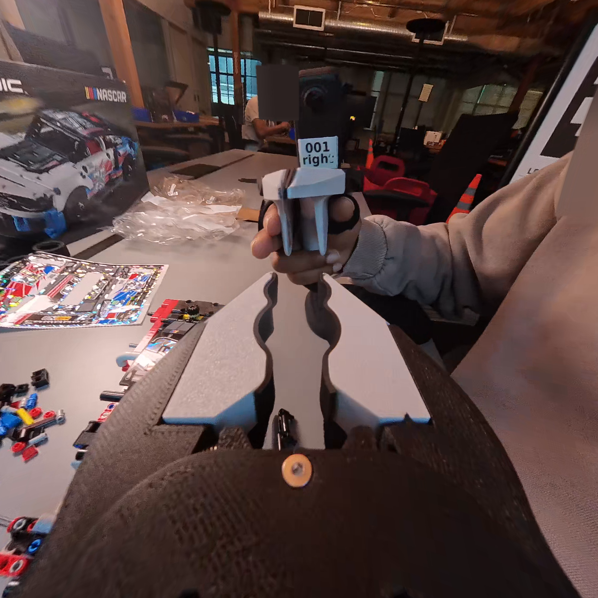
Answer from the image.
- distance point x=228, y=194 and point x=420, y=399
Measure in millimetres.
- 703 millimeters
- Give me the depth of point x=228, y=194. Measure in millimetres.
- 664 millimeters
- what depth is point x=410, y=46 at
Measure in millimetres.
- 4859 millimeters
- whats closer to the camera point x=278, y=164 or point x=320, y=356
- point x=320, y=356
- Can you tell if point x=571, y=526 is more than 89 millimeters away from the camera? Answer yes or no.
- yes
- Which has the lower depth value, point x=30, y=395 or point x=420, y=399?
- point x=420, y=399
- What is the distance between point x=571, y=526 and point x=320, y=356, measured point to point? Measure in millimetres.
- 224 millimeters
